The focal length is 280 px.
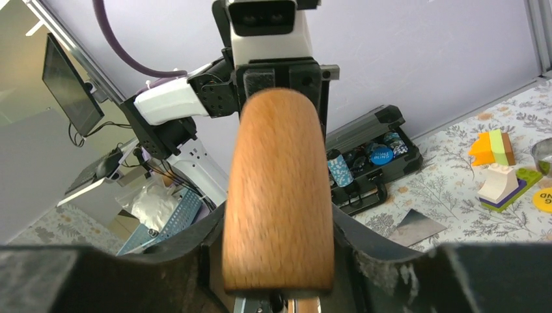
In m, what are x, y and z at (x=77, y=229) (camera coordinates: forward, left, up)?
(2.040, 1.472, -0.512)

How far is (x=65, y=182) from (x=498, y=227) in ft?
8.001

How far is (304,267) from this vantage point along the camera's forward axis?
0.232 feet

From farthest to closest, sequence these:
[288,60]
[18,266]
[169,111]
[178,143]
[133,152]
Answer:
[133,152]
[178,143]
[169,111]
[288,60]
[18,266]

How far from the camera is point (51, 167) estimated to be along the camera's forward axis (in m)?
1.951

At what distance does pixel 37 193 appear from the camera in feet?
6.029

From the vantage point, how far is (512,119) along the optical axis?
0.597 m

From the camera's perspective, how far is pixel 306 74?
0.190 m

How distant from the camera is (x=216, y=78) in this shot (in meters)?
0.315

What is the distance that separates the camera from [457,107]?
777 millimetres

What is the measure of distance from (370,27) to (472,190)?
0.446 meters

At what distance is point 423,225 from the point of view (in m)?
0.510

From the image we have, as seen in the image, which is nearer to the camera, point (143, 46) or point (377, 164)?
point (377, 164)

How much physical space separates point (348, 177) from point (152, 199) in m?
0.765

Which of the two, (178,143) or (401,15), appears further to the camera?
(401,15)

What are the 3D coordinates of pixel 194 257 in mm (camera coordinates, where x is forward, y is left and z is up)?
(64, 19, -22)

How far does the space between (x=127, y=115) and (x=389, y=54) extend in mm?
629

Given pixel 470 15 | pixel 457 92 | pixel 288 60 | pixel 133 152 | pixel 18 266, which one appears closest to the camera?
pixel 18 266

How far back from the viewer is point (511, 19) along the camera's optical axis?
668 mm

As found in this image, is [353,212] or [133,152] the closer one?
[353,212]

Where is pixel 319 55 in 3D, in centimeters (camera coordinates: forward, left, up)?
(73.8, -10.8, 27.3)

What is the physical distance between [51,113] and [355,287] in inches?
102.62

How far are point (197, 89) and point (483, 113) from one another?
673mm
